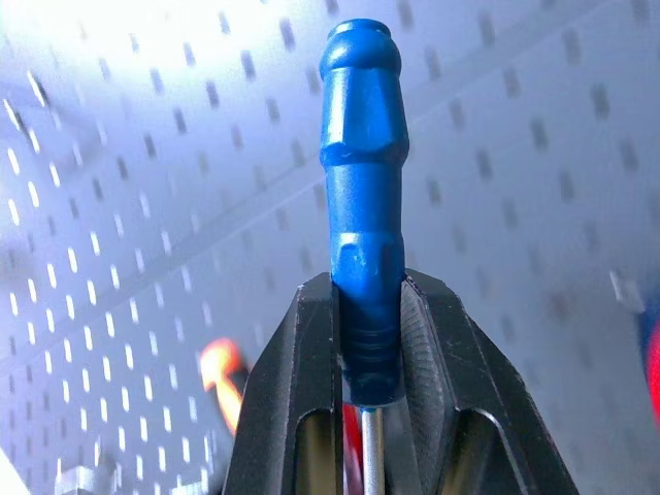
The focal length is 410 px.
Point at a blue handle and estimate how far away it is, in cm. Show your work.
Position in the image: (365, 144)
Opposite edges: (363, 19), (367, 406)
Size in the image = sqrt((367 - 363)^2 + (406 - 19)^2) = 387 px
Physical size: about 8.9 cm
Depth = focal length * physical size / size in the image = 410 * 8.9 / 387 = 9.4 cm
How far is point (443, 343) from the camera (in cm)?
6.9
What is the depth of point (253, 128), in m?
0.223
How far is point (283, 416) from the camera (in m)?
0.060
